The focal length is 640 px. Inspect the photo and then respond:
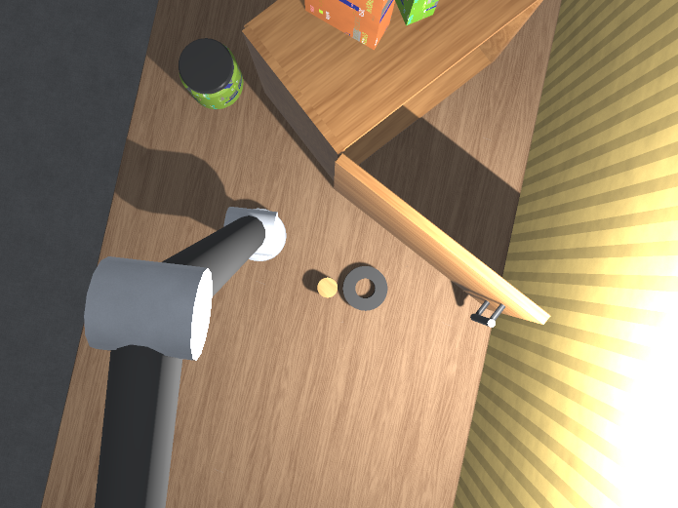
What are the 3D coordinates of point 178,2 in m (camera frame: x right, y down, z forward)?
(-0.266, -0.416, 1.053)

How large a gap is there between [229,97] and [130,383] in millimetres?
674

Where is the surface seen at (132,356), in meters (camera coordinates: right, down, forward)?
(-0.136, 0.067, 0.420)

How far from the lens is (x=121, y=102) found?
183.8 centimetres

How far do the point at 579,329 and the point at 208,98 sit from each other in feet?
2.193

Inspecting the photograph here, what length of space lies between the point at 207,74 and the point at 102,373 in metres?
0.507

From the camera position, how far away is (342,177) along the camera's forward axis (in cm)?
85.6

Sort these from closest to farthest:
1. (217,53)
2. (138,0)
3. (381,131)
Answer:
(217,53) < (381,131) < (138,0)

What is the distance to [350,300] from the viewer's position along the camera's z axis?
102.8 cm

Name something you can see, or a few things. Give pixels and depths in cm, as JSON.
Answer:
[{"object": "cylinder", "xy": [327, 287], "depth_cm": 100.7}, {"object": "jar", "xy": [211, 73], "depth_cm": 95.3}]

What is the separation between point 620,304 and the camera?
86.9cm

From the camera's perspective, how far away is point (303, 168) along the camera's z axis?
105.0cm

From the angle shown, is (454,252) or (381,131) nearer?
(454,252)

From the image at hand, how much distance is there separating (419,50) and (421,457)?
0.637 meters

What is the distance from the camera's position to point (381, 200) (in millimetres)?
791

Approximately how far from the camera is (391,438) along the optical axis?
104.4cm

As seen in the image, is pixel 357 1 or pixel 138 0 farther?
pixel 138 0

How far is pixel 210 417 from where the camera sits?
1040 millimetres
